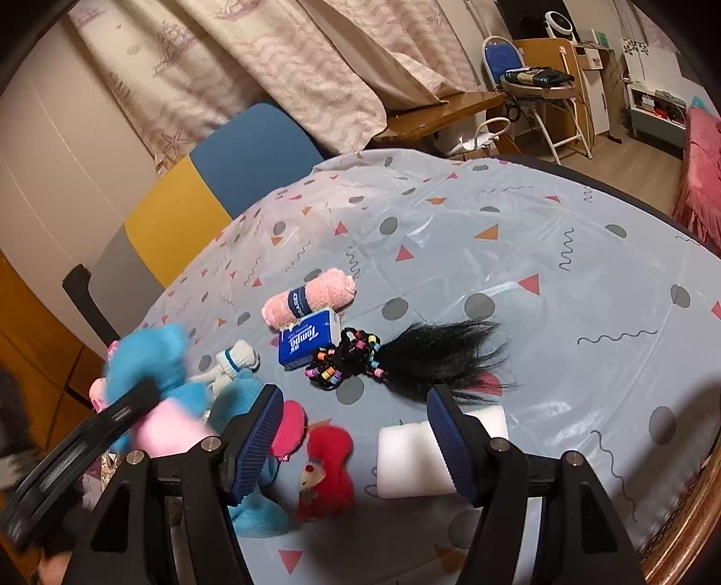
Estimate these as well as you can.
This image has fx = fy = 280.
Operator: Quick check: how far is pixel 389,181 from pixel 355,270 (inches)?
Robot: ~11 inches
Operator: Work out how far pixel 476,364 is from the camera's viewpoint. (in inches)
Robot: ~9 inches
Operator: which is deeper pixel 207,212 or pixel 355,270
Robot: pixel 207,212
Operator: Pixel 399,92 and pixel 511,184: which one is nearer to the camera?
Robot: pixel 511,184
Operator: Which one is deeper in the image, pixel 212,463 or pixel 389,181?
Robot: pixel 389,181
Operator: Estimate the distance that separates pixel 207,212 and pixel 476,364. (in inches)
Robot: ~37 inches
